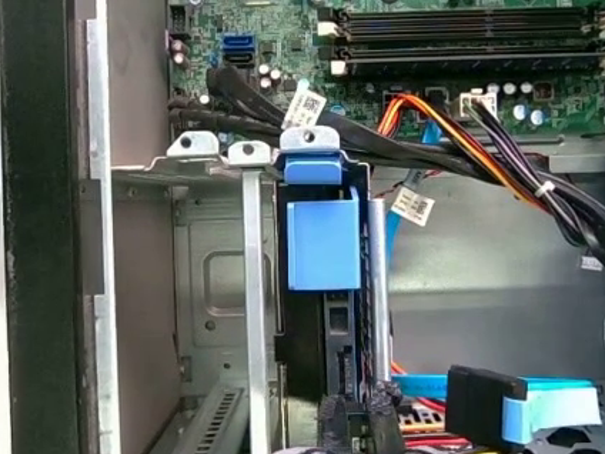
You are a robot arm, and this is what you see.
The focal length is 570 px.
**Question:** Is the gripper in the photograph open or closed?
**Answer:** It cannot be determined clearly.

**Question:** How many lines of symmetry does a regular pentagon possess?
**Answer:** A regular pentagon possesses five lines of symmetry.

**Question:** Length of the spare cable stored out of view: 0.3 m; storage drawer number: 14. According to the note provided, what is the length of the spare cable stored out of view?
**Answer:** 0.3 m

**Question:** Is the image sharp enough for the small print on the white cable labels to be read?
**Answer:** No, the image is too soft for the small print on the labels to be read.

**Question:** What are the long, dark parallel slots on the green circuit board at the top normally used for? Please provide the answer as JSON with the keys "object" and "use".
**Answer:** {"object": "memory slots", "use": "holding RAM modules and connecting them to the motherboard"}

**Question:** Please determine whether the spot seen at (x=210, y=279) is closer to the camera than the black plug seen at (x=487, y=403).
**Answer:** No.

